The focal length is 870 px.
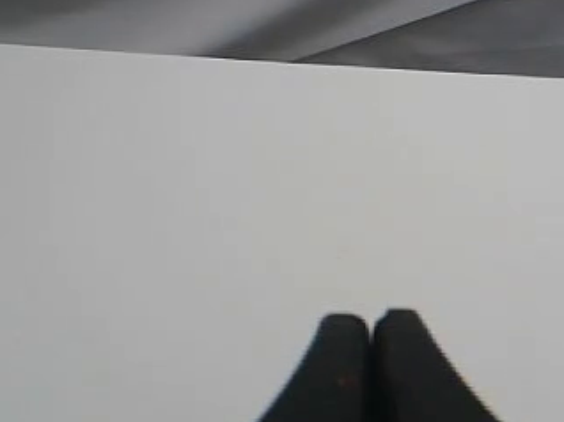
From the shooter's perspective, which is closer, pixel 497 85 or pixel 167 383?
pixel 167 383

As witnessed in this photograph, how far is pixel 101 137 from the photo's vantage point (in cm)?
63.5

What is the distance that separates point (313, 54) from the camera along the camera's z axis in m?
1.23

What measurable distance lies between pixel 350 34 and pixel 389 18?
5.9cm

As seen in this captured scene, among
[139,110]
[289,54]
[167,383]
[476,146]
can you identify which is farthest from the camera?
[289,54]

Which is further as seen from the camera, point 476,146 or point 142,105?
point 142,105

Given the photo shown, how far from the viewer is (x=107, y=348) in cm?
43.8

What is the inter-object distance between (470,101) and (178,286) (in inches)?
11.78

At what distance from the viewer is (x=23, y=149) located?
625 millimetres

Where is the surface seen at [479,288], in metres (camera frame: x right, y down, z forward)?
(0.104, 0.041, 0.452)

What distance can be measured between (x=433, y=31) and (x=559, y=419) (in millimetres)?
901

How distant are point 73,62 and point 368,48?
562 millimetres

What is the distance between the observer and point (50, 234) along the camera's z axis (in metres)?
0.53

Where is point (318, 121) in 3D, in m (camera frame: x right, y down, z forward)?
(0.027, -0.066, 0.643)

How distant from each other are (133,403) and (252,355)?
5.8cm

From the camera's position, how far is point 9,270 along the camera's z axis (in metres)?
0.50

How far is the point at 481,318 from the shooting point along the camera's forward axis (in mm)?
430

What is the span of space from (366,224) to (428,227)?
0.122 ft

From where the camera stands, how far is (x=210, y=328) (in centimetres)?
44.4

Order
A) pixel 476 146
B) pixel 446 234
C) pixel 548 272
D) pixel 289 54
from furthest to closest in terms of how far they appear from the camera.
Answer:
pixel 289 54 → pixel 476 146 → pixel 446 234 → pixel 548 272

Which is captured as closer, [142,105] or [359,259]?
[359,259]

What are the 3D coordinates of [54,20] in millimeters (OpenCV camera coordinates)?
(-316, -267, 1251)

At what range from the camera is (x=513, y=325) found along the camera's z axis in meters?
0.42
